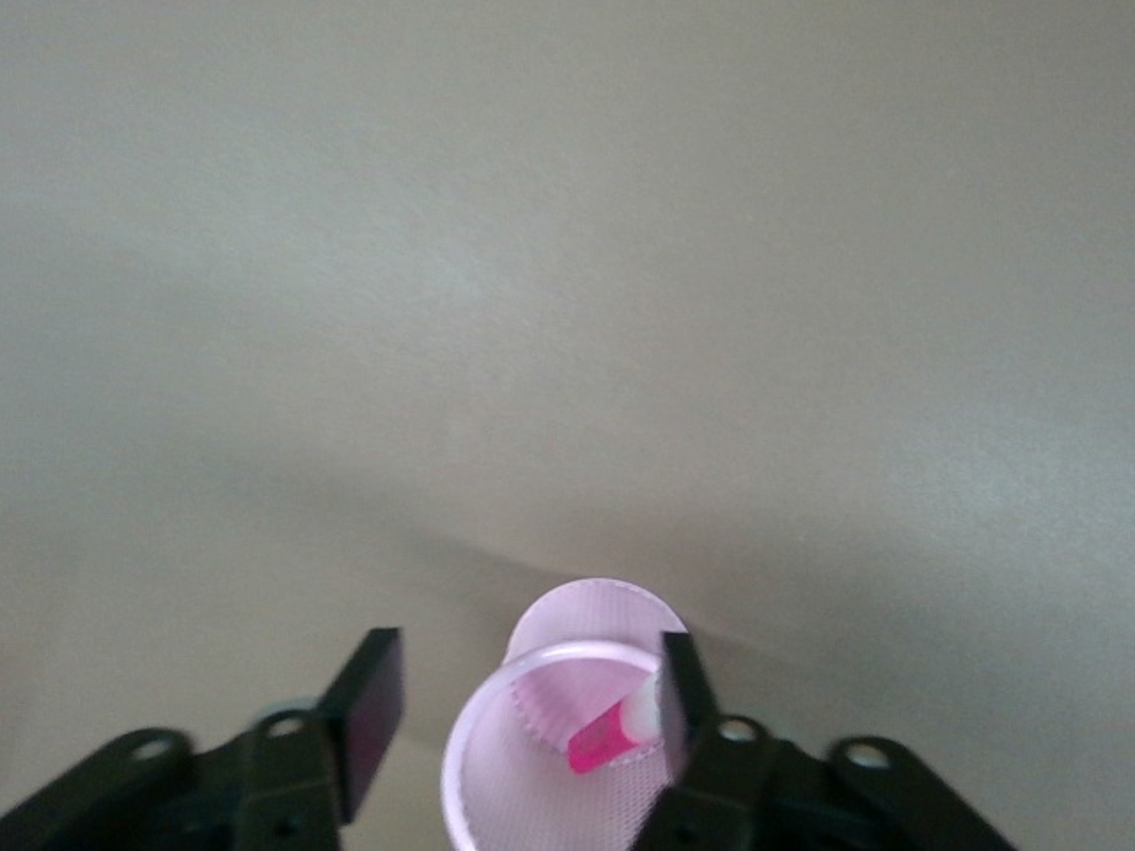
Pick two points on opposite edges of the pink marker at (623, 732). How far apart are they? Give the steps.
Real size ≈ 1.4 cm
Edges: (606, 711), (634, 746)
Size in pixels = √((634 − 606)² + (746 − 711)²) = 45 px
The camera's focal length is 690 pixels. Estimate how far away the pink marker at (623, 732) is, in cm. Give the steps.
Depth = focal length × real size ÷ size in pixels = 690 × 1.4 ÷ 45 = 21.5 cm
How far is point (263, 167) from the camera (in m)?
0.299
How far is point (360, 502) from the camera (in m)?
0.299
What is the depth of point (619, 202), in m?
0.288
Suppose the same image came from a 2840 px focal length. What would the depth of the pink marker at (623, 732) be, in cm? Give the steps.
Depth = focal length × real size ÷ size in pixels = 2840 × 1.4 ÷ 45 = 88.4 cm
